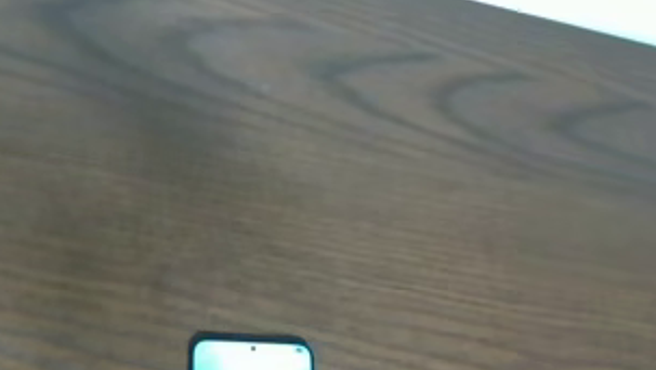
The distance from the camera to pixel 544,46 is 63 cm.
The Euclidean distance from pixel 544,46 to pixel 280,316 measures 35 cm.
The range from the camera to pixel 98,288 is 40 cm.
Pixel 652,213 and pixel 315,107 sit about 29 cm from each other.
The camera sees pixel 280,316 at a depth of 44 cm.
In this image, the depth of pixel 379,124 is roughly 53 cm.
The front-to-back separation from pixel 163,68 back to pixel 652,213 is 10 cm.
